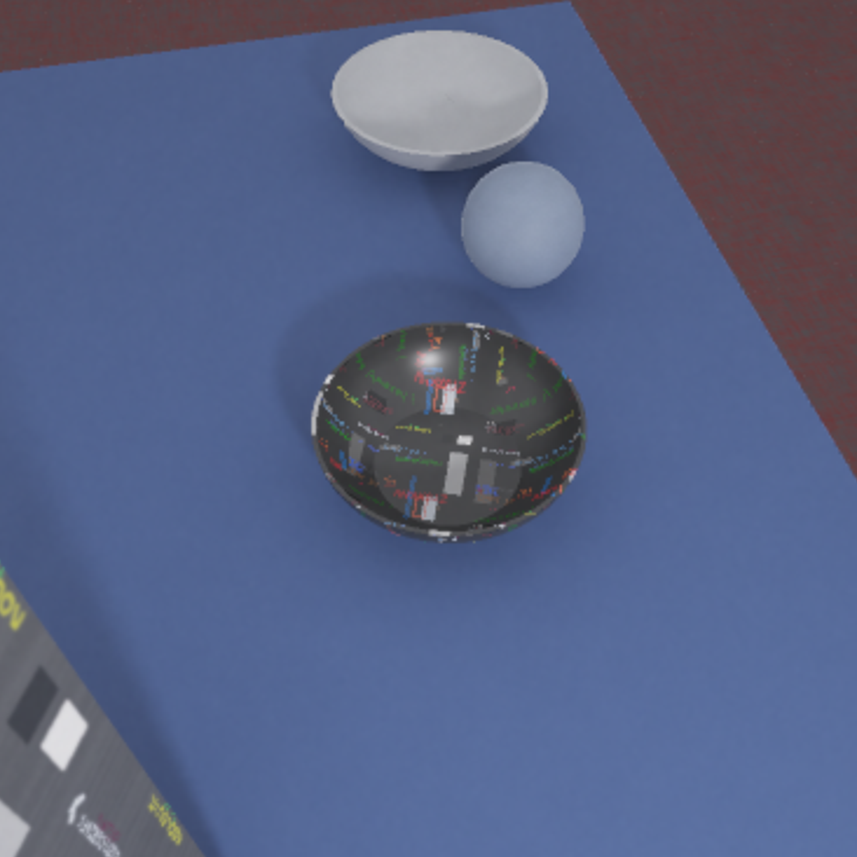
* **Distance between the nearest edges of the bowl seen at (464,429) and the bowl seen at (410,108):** 122 millimeters
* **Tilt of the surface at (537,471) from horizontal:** 42°
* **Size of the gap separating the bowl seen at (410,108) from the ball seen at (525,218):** 32 millimeters
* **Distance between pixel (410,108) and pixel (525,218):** 173 millimeters
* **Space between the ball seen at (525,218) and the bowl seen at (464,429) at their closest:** 43 millimeters
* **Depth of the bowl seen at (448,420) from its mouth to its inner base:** 30 millimeters
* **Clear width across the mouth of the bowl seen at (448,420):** 109 millimeters
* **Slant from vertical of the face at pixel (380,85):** 45°
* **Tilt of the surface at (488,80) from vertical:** 46°
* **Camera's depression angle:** 51°
